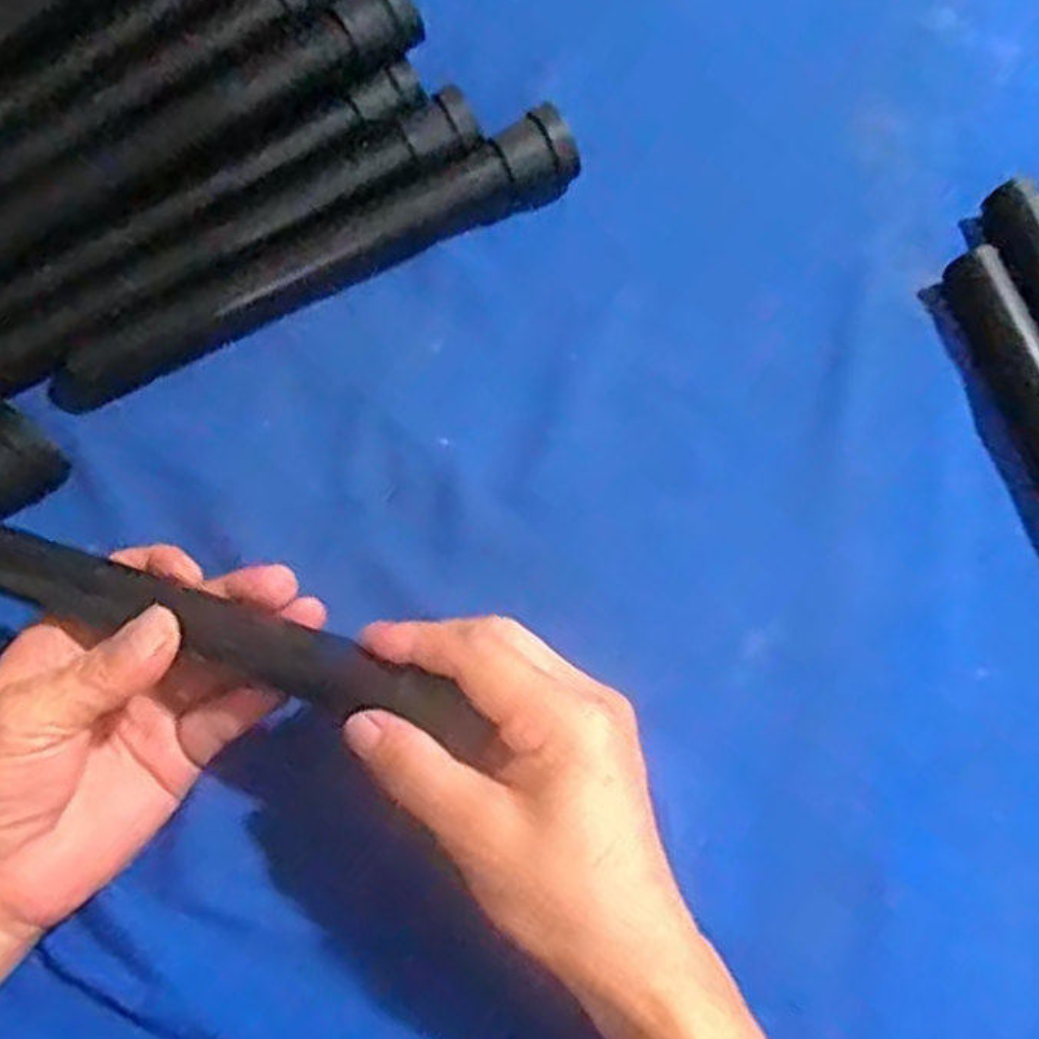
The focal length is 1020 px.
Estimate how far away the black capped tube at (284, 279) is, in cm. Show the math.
Endpoints: (63, 410), (574, 139)
Physical size: about 26.0 cm
Size in pixels = sqrt((574 - 63)^2 + (410 - 139)^2) = 578 px
Distance from the camera = focal length * physical size / size in pixels = 1020 * 26.0 / 578 = 45.9 cm
